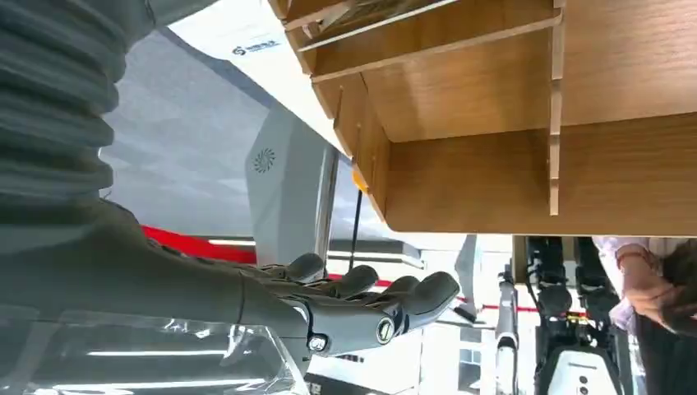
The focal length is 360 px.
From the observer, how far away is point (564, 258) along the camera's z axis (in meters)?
1.734

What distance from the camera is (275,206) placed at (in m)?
1.144

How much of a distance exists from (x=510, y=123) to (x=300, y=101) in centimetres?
20.9

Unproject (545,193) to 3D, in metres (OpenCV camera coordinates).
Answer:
(0.106, -0.003, 0.190)

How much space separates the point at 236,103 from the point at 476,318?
8.622ft

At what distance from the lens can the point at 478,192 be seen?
0.680 ft

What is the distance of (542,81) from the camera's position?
0.179 m

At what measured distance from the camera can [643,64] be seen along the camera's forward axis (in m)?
0.161

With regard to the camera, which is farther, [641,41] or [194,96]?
[194,96]

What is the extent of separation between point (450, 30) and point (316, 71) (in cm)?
5.9

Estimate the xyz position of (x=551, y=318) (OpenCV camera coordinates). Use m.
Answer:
(0.926, 0.542, 1.610)

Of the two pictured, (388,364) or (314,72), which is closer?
(314,72)

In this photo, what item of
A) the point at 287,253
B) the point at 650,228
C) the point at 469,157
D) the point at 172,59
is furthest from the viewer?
the point at 172,59

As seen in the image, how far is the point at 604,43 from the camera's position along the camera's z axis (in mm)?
157

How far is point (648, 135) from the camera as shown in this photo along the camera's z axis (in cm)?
17.7

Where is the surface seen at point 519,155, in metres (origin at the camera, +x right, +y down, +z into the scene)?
(0.098, -0.026, 0.203)

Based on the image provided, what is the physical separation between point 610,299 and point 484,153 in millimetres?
1702

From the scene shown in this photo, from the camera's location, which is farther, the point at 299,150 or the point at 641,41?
the point at 299,150

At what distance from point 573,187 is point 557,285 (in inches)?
66.56

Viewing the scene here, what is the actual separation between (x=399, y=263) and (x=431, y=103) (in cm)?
531.2

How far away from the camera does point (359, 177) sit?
205 mm

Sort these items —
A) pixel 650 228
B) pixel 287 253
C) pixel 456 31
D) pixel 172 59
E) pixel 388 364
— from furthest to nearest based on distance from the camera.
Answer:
pixel 388 364 > pixel 172 59 > pixel 287 253 > pixel 650 228 > pixel 456 31

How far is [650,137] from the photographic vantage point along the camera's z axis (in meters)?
0.177
